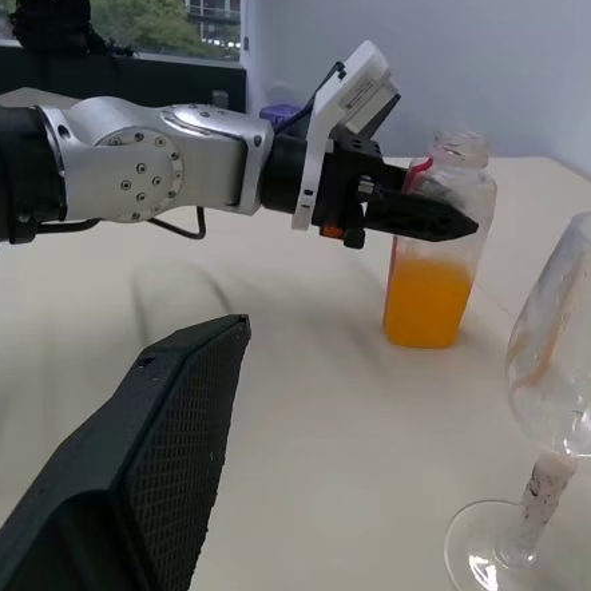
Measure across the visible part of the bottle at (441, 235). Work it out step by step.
Actual span ~ 15.0 cm
Edges: (420, 346), (462, 132)
Apparent span = sqrt((462 - 420)**2 + (346 - 132)**2) = 218 px
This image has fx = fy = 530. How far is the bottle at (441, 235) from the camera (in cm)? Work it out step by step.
Distance from the camera = focal length * actual span / apparent span = 530 * 15.0 / 218 = 36.5 cm
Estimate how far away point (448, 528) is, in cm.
26.1
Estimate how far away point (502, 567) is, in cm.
24.8
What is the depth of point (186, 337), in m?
0.084
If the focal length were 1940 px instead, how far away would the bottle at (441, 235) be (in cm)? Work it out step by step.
Distance from the camera = focal length * actual span / apparent span = 1940 * 15.0 / 218 = 133.5 cm
